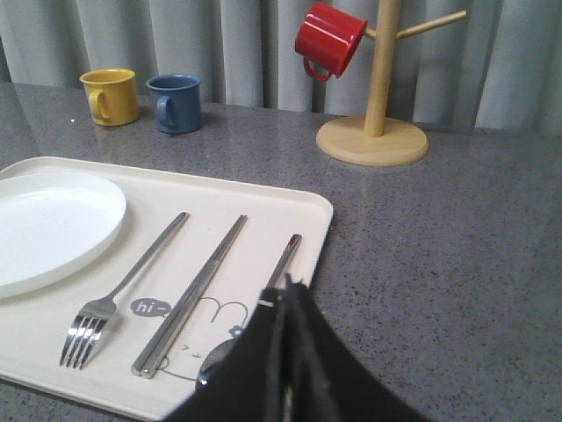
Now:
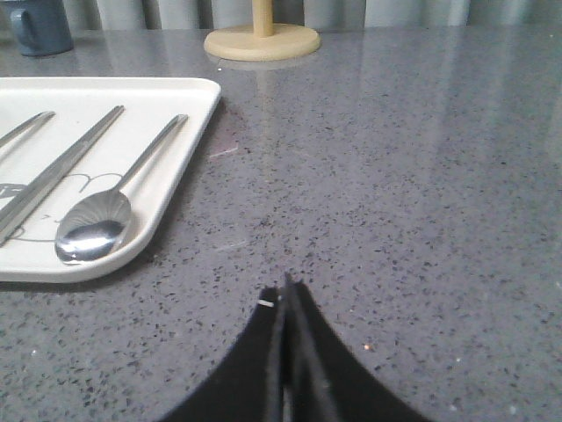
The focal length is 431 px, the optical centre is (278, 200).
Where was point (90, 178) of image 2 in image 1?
[220, 306]
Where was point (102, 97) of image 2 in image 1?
[228, 199]
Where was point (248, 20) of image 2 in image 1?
[359, 111]
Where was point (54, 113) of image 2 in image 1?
[189, 216]
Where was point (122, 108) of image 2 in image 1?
[245, 218]
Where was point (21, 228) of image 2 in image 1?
[166, 358]
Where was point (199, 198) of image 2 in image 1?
hidden
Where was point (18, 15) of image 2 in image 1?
[163, 102]
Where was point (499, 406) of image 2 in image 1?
out of view
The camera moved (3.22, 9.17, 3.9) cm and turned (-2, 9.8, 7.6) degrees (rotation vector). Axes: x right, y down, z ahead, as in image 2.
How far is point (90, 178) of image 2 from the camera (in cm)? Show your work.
Same point in image 1: (220, 306)
Lens distortion: small
Corrected for the turn = (220, 306) rotated by (2, -9.8, -7.6) degrees = (158, 306)
Disparity in y = 306 - 178 = 128 px
Pixels from centre = 306 - 200 = 106 px
Depth = (focal length * move down - pixels from centre * move ahead) / disparity = (431 * 9.17 - 106 * 3.9) / 128 = (3952.27 - 413.4) / 128 = 3538.87 / 128 = 27.6 cm
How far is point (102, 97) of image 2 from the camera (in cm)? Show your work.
Same point in image 1: (228, 199)
Lens distortion: small
Corrected for the turn = (228, 199) rotated by (2, -9.8, -7.6) degrees = (150, 196)
Disparity in y = 196 - 97 = 99 px
Pixels from centre = 196 - 200 = -4 px
Depth = (focal length * move down - pixels from centre * move ahead) / disparity = (431 * 9.17 - (-4) * 3.9) / 99 = (3952.27 - (-15.6)) / 99 = 3967.87 / 99 = 40.1 cm
